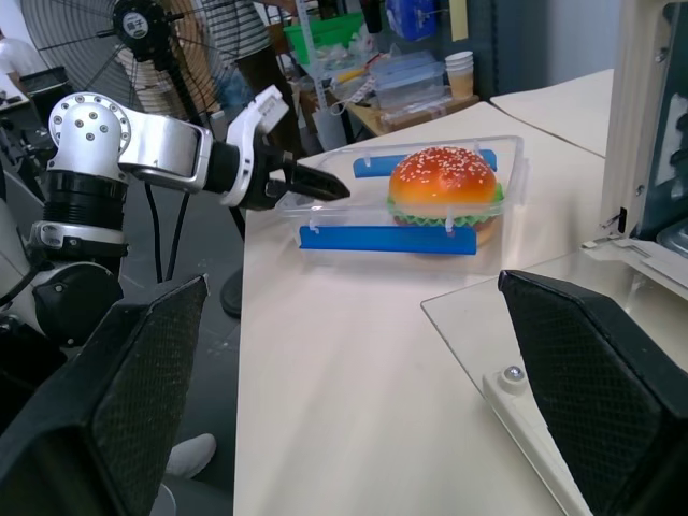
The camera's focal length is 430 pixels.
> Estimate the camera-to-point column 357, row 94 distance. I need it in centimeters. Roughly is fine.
126
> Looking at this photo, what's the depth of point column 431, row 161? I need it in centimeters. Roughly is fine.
35
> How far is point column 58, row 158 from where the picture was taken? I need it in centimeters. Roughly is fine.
33
